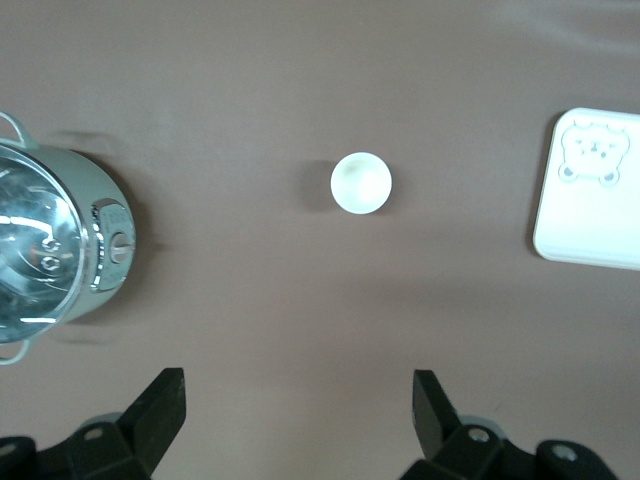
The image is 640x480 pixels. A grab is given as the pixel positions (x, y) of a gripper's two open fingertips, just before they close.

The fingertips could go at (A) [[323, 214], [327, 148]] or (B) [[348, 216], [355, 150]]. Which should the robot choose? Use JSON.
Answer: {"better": "B", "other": "slips"}

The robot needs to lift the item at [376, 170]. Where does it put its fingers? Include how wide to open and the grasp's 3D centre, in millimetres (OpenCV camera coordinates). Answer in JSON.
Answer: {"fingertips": [[355, 150], [361, 217]], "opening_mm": 90, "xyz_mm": [48, -82, 527]}

